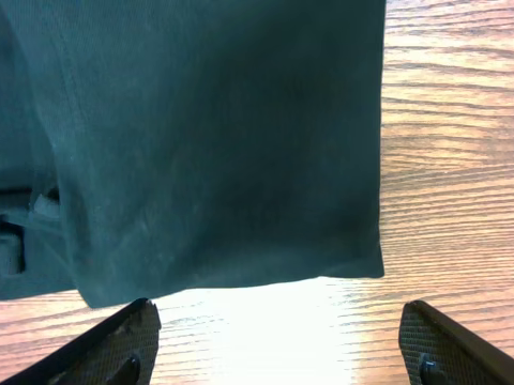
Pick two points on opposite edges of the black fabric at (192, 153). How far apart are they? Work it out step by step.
Real span ≈ 20.8 cm
Opposite edges: (9, 153), (378, 153)
Span in the image = 378 − 9 = 369 px
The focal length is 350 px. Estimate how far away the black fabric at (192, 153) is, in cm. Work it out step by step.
Distance from the camera = focal length × real span / span in the image = 350 × 20.8 / 369 = 19.7 cm
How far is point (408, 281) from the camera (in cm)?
23.4
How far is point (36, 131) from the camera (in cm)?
19.0
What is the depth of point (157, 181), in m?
0.196
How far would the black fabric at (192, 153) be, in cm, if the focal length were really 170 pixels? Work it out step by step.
Distance from the camera = focal length × real span / span in the image = 170 × 20.8 / 369 = 9.6 cm
